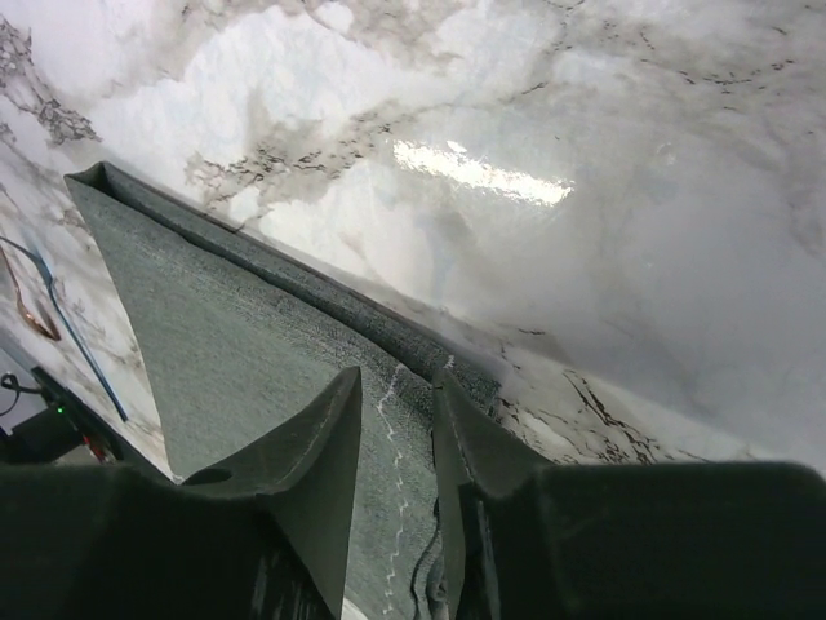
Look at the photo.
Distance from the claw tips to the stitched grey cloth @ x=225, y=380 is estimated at 0.180 m.
